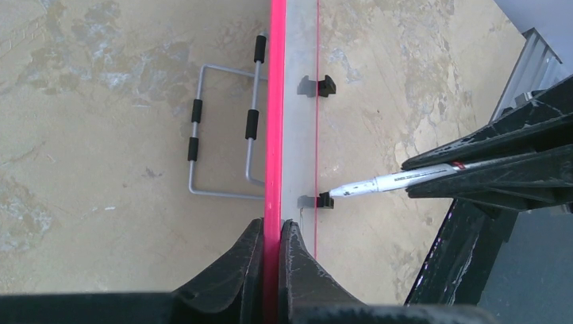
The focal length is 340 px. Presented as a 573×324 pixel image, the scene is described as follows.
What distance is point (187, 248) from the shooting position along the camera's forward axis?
36.9 cm

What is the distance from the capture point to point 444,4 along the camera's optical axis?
22.97 inches

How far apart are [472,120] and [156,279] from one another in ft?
1.750

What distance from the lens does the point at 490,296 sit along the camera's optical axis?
51.4 cm

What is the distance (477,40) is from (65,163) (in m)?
0.656

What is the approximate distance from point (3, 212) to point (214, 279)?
1.107ft

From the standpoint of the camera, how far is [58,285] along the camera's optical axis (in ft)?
1.055

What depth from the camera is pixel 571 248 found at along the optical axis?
60.3 centimetres

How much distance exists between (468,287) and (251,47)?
466 millimetres

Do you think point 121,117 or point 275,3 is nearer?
point 275,3

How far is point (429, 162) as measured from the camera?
19.5cm

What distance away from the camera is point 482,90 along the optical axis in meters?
0.589

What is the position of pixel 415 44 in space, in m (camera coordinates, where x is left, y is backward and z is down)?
(-0.206, -0.544, -0.187)

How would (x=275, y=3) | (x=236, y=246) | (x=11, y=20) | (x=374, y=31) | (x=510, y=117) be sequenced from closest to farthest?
(x=236, y=246), (x=275, y=3), (x=510, y=117), (x=11, y=20), (x=374, y=31)

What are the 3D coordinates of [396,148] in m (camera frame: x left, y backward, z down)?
(-0.162, -0.498, -0.020)

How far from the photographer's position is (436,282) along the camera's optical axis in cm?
48.3

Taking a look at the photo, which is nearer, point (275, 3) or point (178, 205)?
point (275, 3)

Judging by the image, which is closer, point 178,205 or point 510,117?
point 510,117

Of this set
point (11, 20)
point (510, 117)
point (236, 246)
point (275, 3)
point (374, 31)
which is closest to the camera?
point (236, 246)

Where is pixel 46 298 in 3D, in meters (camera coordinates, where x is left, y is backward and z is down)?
(0.024, -0.033, 0.014)

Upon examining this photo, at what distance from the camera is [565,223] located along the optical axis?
23.97 inches

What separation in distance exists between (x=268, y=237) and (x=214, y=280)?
38 mm

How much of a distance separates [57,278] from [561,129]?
408 mm
